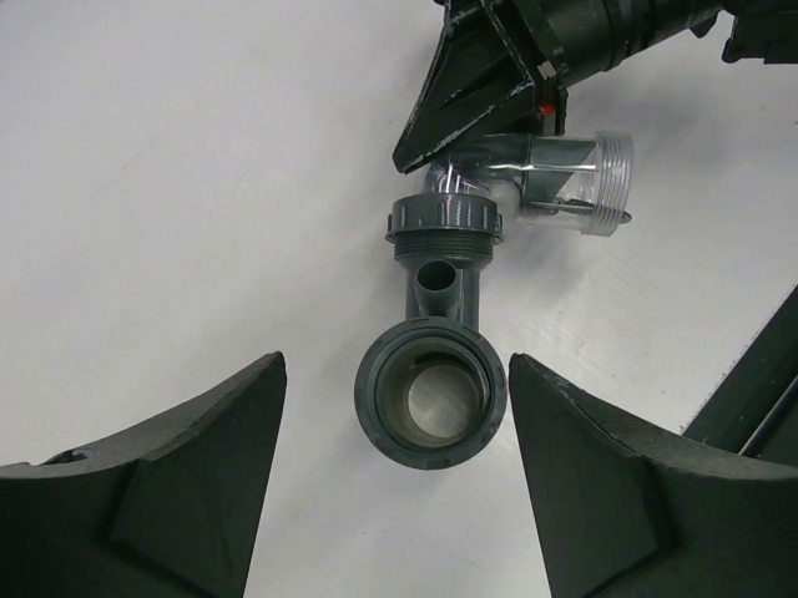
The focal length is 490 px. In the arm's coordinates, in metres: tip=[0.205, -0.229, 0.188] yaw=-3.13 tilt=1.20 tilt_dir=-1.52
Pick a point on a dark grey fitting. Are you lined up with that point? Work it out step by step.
Dark grey fitting: at (430, 383)
Going straight down, the gripper lands at: (424, 419)
Error right in the image ~ 0.005 m
Error up in the image ~ 0.023 m
Image right, in the arm's axes = (cos(yaw), sin(yaw)) = (cos(-3.13), sin(-3.13)) = (-1.000, -0.012)
Image up, in the arm's axes = (-sin(yaw), cos(yaw)) = (0.012, -1.000)
Move = error right * image right + error up * image up = 0.005 * (-1.000, -0.012) + 0.023 * (0.012, -1.000) = (-0.005, -0.023) m
New position = tip + move = (0.205, -0.229) + (-0.005, -0.023) = (0.200, -0.252) m
Length of the move = sqrt((-0.005)**2 + (-0.023)**2) = 0.024 m
Lined up (within 0.02 m)? 0.024 >= 0.02, so no
